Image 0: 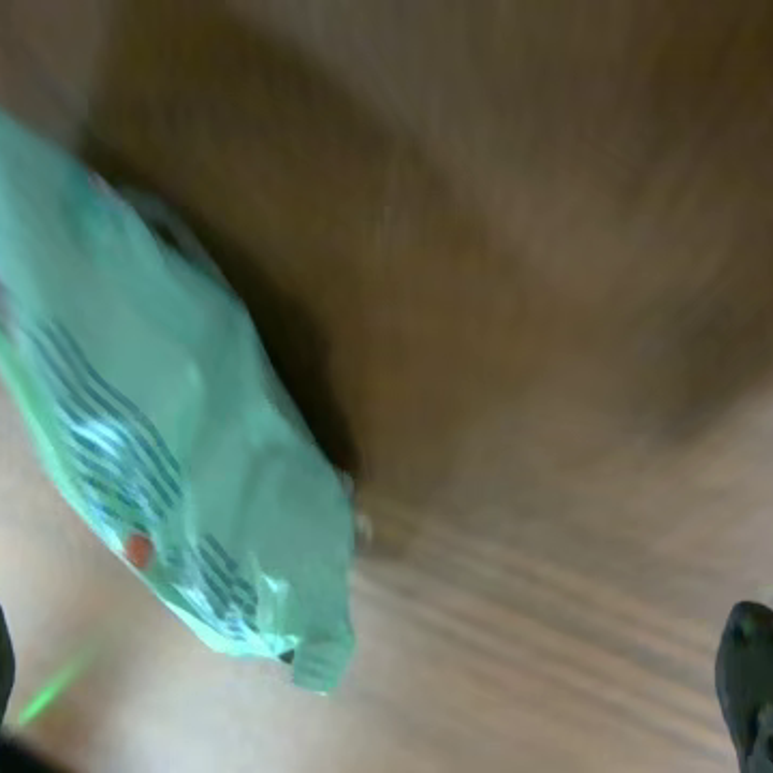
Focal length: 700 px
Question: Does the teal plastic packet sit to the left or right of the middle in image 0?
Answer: left

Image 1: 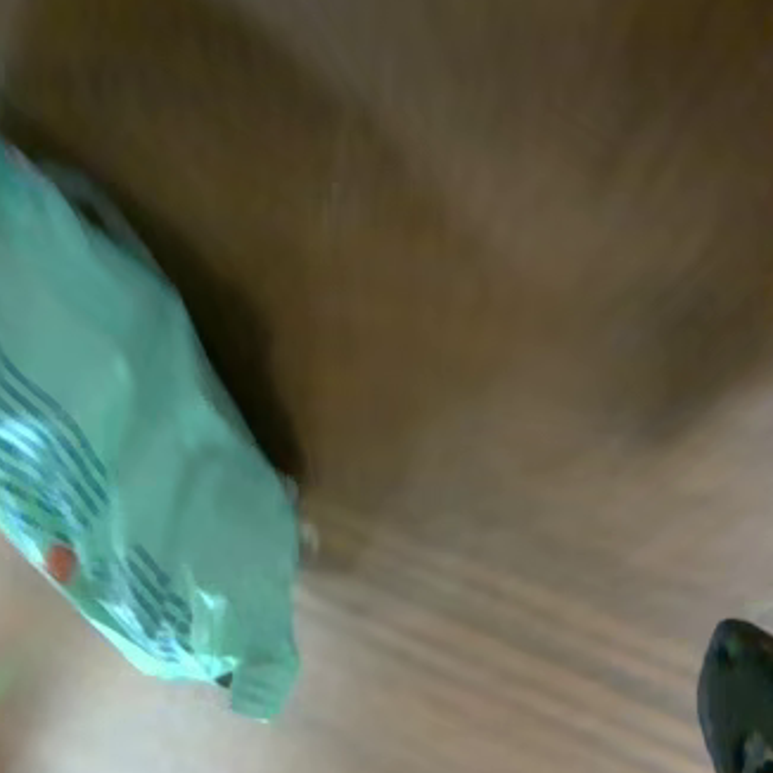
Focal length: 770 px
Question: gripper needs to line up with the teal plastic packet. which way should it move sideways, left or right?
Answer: left

